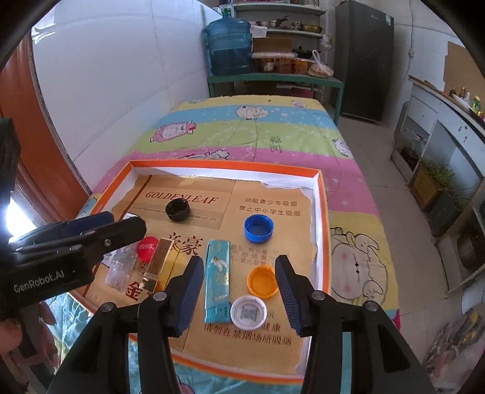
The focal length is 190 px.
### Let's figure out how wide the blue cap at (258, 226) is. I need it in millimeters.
Approx. 31 millimeters.

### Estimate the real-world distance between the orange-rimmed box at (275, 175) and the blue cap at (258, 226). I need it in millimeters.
Approx. 77 millimeters.

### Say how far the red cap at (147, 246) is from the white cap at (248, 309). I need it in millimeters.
Approx. 124 millimeters.

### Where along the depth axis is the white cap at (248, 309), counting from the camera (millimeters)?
Approx. 144 millimeters.

